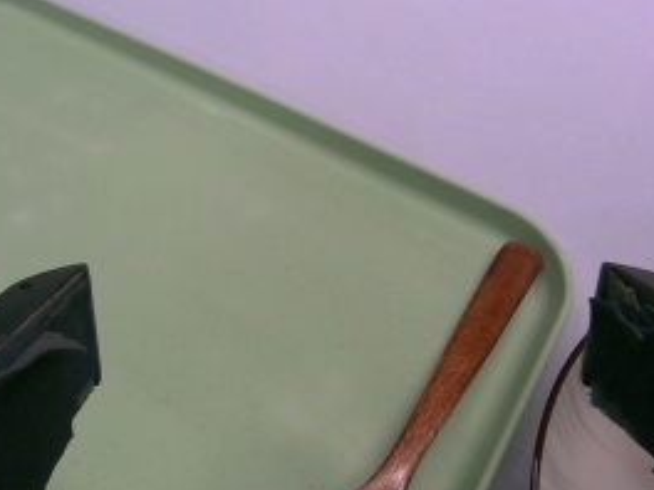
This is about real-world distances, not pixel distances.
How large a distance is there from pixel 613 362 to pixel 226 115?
0.211 m

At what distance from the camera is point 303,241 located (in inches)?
8.51

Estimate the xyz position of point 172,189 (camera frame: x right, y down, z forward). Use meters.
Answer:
(-0.067, -0.024, 0.231)

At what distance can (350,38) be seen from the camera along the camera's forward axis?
304 millimetres

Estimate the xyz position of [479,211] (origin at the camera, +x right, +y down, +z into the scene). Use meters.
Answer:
(0.061, -0.013, 0.221)

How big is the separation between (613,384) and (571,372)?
74mm

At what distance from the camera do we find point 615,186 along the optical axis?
0.244m

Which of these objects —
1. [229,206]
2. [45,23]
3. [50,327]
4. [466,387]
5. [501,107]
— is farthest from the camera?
[45,23]

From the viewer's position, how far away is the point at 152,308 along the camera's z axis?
196 millimetres

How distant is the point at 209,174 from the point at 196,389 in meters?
0.099

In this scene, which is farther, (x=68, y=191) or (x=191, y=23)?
(x=191, y=23)

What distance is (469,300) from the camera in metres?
0.203

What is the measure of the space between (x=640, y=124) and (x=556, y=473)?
0.629 feet

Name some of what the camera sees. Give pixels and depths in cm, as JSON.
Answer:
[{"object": "green tray", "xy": [144, 266], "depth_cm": 20.7}]

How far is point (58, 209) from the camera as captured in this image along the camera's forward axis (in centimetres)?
22.3

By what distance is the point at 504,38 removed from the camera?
12.12 inches

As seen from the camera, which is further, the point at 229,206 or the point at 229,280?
the point at 229,206

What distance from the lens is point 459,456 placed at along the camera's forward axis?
0.169 m
